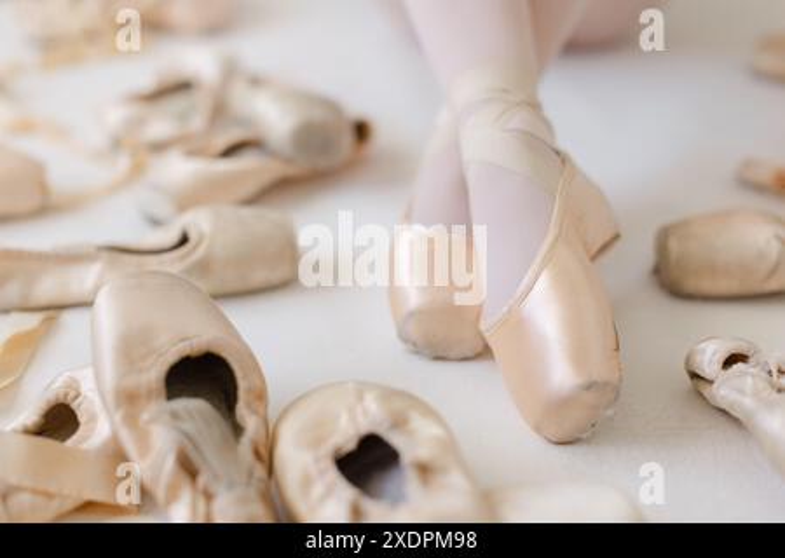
**Question:** How wide is the worn ballet slipper at 559,278 from the gripper's point of view, in cm? No need to be exact. Say it as you would aloud.
**Answer:** seven centimetres

**Question:** Report the point-to-point distance between the worn ballet slipper at 559,278 and the pale pink ballet shoe at 405,466. Report lengths in cm. No need to be exact. Say it as you would aloud.
**Answer:** thirteen centimetres

